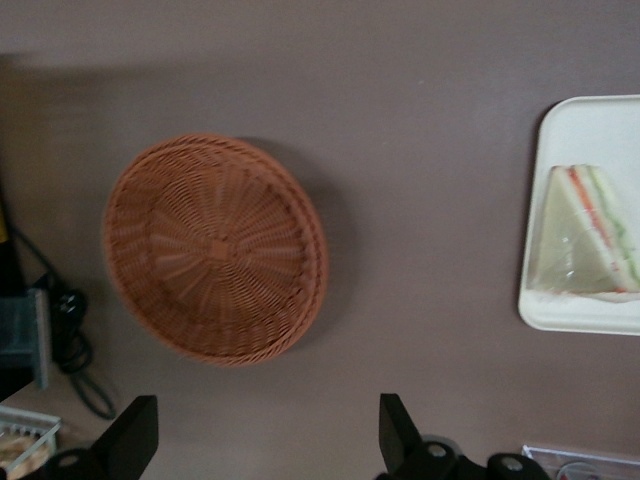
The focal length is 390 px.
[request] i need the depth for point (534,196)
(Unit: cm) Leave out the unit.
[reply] 43.4
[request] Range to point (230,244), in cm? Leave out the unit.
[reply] 50.0
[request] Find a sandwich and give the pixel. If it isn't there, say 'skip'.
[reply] (590,235)
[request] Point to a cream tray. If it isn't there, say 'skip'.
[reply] (585,131)
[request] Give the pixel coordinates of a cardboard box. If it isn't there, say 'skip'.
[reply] skip
